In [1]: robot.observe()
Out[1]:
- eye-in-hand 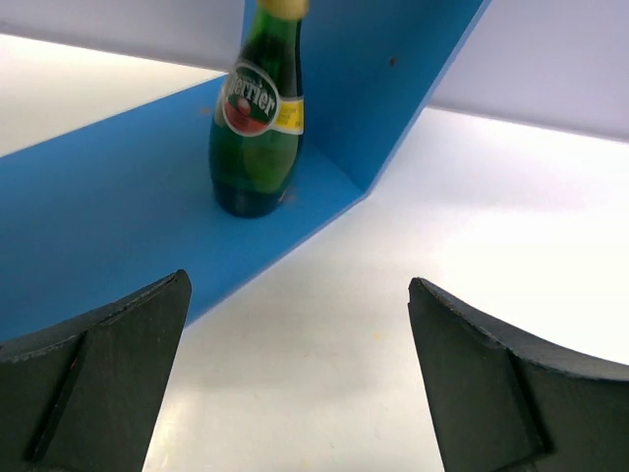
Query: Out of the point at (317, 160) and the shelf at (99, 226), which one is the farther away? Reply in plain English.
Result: I think the point at (317, 160).
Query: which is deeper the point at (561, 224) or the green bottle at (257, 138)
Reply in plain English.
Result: Looks like the point at (561, 224).
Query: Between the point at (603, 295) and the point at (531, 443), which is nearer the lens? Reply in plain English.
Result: I'd say the point at (531, 443).
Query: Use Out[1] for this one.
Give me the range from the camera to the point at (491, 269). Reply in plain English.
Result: About 15in.
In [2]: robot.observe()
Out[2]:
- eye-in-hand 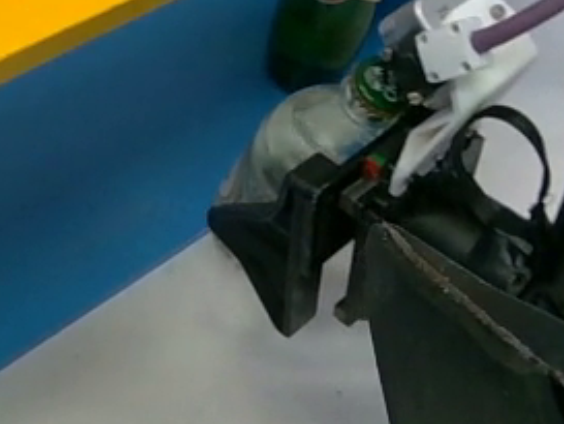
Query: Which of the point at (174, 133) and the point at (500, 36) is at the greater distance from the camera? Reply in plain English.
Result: The point at (174, 133) lies farther out.
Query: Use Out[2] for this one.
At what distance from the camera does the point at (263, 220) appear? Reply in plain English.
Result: Looks like 14in.
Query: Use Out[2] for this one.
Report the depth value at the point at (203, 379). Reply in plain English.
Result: Close to 19in.
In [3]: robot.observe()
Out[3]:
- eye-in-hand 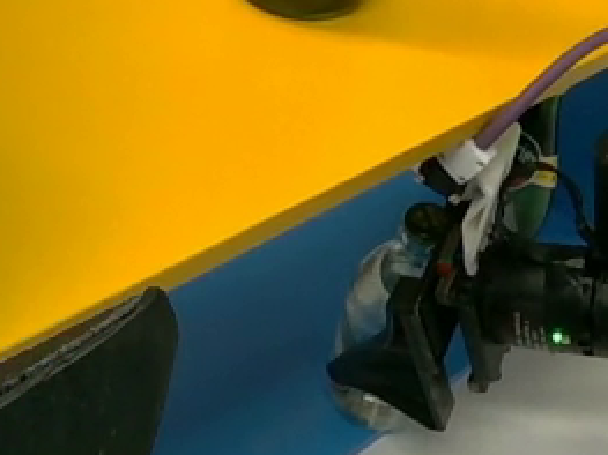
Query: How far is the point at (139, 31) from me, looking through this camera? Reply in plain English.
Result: I'd say 15in.
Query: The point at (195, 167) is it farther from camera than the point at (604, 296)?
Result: No.
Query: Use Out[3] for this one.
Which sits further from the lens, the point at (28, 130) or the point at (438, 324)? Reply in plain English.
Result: The farther one is the point at (438, 324).
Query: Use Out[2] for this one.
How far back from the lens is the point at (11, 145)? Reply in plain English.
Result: I'd say 21in.
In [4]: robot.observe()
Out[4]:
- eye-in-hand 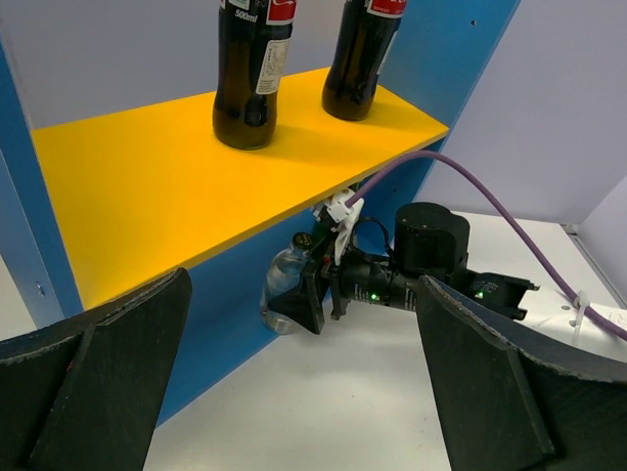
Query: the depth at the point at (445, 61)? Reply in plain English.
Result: Looks like 21in.
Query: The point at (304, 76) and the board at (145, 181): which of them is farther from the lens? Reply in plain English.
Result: The point at (304, 76) is the farther one.
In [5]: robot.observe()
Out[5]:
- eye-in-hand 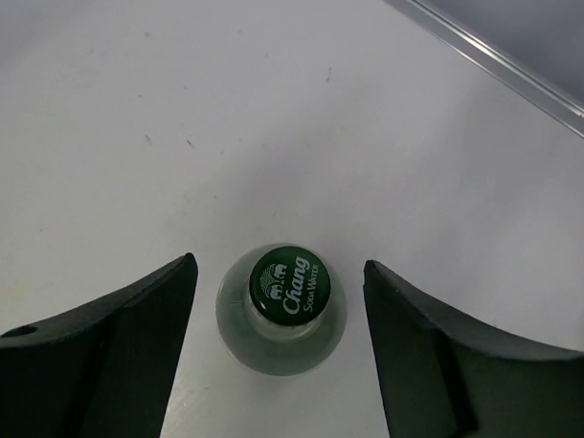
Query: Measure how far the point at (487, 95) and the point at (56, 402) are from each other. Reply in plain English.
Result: My estimate is 16in.
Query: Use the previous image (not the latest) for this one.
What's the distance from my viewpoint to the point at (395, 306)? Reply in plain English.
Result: 17in, roughly.
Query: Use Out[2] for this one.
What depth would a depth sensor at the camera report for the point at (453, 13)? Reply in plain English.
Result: About 12in from the camera.
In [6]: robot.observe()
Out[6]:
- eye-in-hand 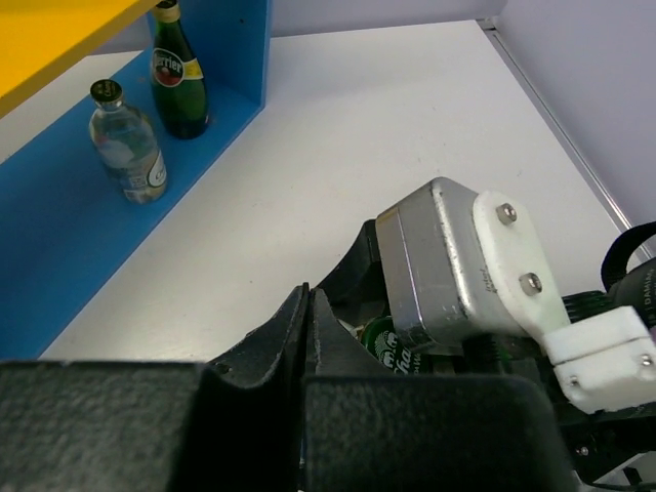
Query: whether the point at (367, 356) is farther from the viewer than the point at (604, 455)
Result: No.
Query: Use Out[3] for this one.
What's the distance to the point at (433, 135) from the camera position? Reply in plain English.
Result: Somewhere near 15in.
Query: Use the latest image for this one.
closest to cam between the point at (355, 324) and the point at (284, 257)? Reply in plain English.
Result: The point at (355, 324) is nearer the lens.
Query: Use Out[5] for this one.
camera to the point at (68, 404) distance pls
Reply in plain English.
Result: The depth is 3in.
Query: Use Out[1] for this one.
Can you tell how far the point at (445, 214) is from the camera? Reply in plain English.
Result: I'd say 16in.
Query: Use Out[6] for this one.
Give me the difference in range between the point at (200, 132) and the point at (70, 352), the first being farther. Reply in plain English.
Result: Just about 5in.
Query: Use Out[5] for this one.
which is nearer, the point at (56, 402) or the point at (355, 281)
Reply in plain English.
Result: The closer one is the point at (56, 402).
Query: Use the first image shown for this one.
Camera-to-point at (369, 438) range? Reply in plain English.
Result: Looks like 11in.
